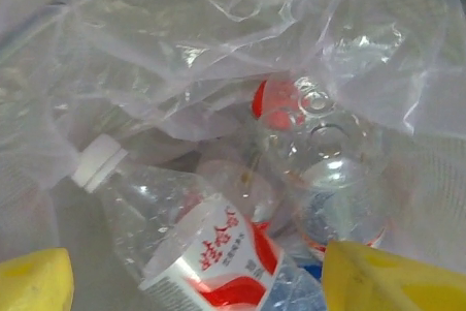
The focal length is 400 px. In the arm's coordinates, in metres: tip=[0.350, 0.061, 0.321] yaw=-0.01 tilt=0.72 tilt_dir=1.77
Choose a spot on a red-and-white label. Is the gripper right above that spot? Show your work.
Red-and-white label: pixel (202, 256)
Spot straight below the gripper: (239, 236)
Gap right in the picture ≈ -0.018 m
Gap up in the picture ≈ -0.008 m
Picture right, in the arm's axes = (cos(yaw), sin(yaw)) = (cos(-0.01), sin(-0.01)) = (1.000, -0.010)
Picture up, in the arm's axes = (-sin(yaw), cos(yaw)) = (0.010, 1.000)
Move = gap right * picture right + gap up * picture up = -0.018 * (1.000, -0.010) + (-0.008) * (0.010, 1.000) = (-0.018, -0.008) m
Target = tip + move = (0.350, 0.061) + (-0.018, -0.008) = (0.332, 0.053) m
Length of the move = sqrt((-0.018)^2 + (-0.008)^2) = 0.01970 m
Lined up (within 0.02 m)? 0.01970 < 0.02, so yes
